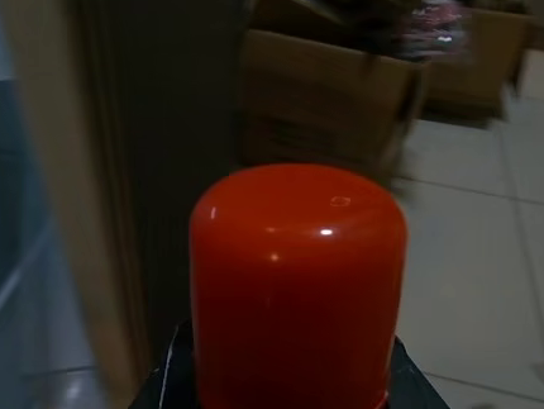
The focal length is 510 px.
How much distance separates the camera from the red-capped bottle seen at (295, 312)? (Unit: centimeters) Number only.
=> 5.7
What depth would a depth sensor at the camera report for the spot at pixel (396, 271)? (Unit: centimeters) Number only.
=> 6.2
Which is at a greater distance from the camera, the spot at pixel (438, 29) or the spot at pixel (261, 371)?
=> spot at pixel (438, 29)
which one closer to camera, the spot at pixel (127, 347) or the spot at pixel (382, 407)?
=> spot at pixel (382, 407)
Compute the depth of the spot at pixel (338, 179) in camera coordinates. (Unit: centimeters) Number only.
=> 6.9
Could you estimate how far the spot at pixel (187, 399) is from the camera? (Unit: centimeters) Number only.
=> 6.7
Work out how far the spot at pixel (438, 29) is from the red-capped bottle seen at (295, 312). (Unit: centimeters) Number only.
=> 115.0
